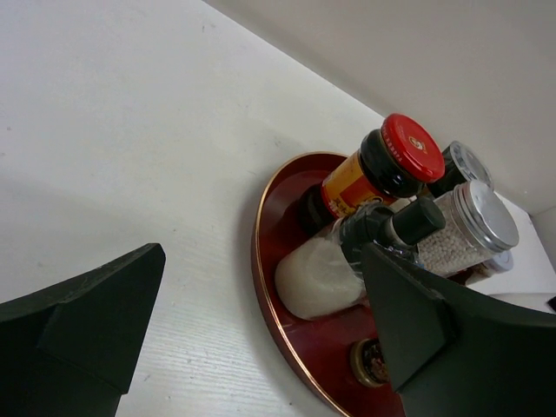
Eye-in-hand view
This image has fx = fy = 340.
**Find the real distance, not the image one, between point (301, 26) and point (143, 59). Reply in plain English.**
The segment joining point (301, 26) and point (143, 59) has a length of 0.28 m.

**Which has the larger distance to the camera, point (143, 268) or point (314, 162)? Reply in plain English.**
Measured from the camera, the farther of point (143, 268) and point (314, 162) is point (314, 162).

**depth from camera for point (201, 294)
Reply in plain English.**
The photo places point (201, 294) at a depth of 0.26 m.

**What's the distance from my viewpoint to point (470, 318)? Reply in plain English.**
The estimated depth of point (470, 318) from the camera is 0.07 m.

